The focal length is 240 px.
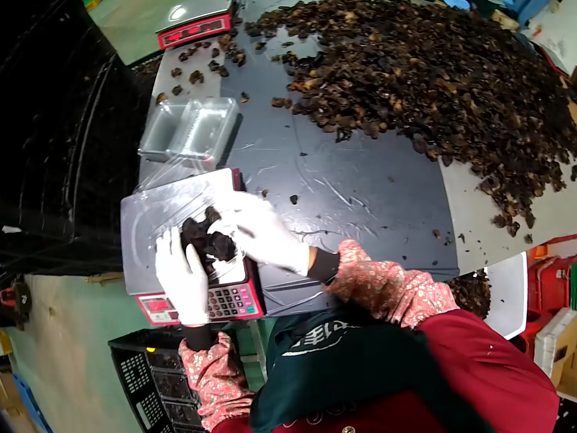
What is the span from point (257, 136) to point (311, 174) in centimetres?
17.0

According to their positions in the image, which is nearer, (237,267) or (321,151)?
(237,267)

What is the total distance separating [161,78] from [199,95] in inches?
8.12

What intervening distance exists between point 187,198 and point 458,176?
66.7 cm

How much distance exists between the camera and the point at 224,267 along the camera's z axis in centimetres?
41.8

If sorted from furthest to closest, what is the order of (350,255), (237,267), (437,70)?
(437,70) → (237,267) → (350,255)

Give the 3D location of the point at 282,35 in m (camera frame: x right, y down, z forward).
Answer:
(-0.043, -0.613, 0.641)

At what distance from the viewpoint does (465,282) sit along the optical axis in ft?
2.643

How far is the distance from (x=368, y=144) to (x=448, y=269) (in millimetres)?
376

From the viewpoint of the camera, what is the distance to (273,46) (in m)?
0.635

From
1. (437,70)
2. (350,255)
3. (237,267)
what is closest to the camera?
(350,255)

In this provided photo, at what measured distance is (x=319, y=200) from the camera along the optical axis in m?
0.538

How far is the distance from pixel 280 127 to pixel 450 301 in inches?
20.77

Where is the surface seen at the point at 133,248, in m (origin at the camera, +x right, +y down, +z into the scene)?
(-0.336, 0.063, 0.435)

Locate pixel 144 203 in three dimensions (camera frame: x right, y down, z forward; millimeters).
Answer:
(-318, -31, 458)

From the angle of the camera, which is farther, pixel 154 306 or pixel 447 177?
pixel 447 177

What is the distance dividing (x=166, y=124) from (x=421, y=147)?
2.217 ft

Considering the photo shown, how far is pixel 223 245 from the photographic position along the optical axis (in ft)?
1.228

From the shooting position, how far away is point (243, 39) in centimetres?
65.5

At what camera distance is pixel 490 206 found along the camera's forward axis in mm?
500

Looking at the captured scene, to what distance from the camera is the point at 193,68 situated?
2.069ft

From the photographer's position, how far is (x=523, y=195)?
1.558ft
